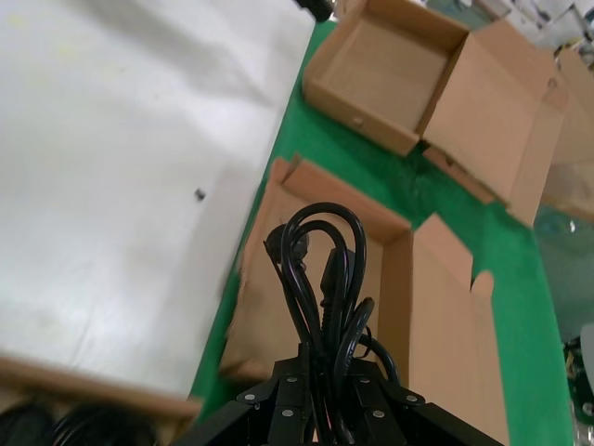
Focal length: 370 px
Input: Does the gap between the lens and the empty box seen at (253,311) exceed 20 centimetres?
Output: Yes.
Input: How far is the spot at (574,335) from where the picture was taken in cm? Use a full sentence.
Output: Looking through the camera, the spot at (574,335) is about 225.4 centimetres away.
Input: How much extra depth does the spot at (472,109) have over the spot at (81,174) in cm? Use a full sentence.
Output: The range offset of the spot at (472,109) beyond the spot at (81,174) is 21.3 centimetres.
